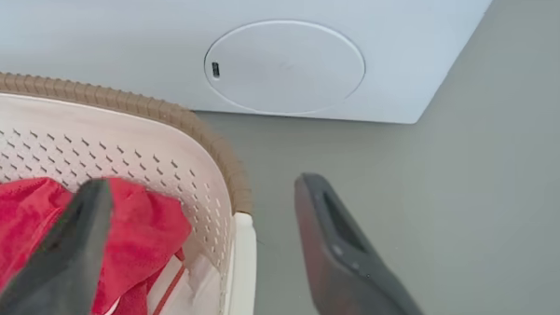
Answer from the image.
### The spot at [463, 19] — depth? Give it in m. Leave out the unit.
0.265

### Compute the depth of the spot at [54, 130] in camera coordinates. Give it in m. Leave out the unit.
0.257

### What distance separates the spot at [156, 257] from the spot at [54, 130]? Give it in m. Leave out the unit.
0.098

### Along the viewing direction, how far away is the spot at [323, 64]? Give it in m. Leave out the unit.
0.310

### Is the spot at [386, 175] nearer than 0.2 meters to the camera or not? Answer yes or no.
no

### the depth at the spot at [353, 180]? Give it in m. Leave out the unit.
0.369

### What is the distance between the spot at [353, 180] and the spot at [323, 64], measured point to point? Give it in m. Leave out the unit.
0.102

